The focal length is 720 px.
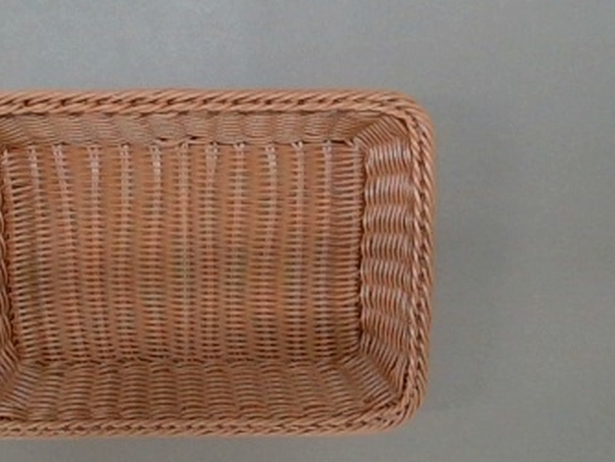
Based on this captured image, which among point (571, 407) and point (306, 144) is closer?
point (306, 144)

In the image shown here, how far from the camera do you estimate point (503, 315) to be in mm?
586

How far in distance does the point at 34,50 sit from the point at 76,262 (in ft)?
0.525

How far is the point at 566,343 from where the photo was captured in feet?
1.960

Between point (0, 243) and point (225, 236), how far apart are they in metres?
0.169

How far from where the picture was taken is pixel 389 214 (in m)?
0.529

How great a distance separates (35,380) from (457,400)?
1.088 ft

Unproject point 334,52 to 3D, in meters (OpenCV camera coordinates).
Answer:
(0.019, -0.132, 0.532)

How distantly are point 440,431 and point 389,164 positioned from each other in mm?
224

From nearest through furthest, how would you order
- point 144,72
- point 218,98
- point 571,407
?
point 218,98 < point 144,72 < point 571,407

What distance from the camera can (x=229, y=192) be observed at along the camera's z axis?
536 millimetres

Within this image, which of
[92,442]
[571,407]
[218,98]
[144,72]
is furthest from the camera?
[571,407]

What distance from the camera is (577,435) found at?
2.005 feet

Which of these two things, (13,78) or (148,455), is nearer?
(13,78)

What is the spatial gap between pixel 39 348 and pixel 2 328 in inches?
1.34

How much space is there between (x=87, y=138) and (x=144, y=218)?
0.238 ft

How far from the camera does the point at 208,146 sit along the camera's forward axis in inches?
20.72

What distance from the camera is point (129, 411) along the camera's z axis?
0.508 metres

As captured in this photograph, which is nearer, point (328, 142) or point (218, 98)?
point (218, 98)

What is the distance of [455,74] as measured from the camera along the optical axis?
549 millimetres

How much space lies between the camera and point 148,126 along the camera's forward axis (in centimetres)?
49.1

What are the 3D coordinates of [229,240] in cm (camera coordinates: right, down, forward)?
(-6.0, 0.7, 54.1)

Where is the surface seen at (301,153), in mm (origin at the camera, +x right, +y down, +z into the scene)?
(-6, -58, 539)
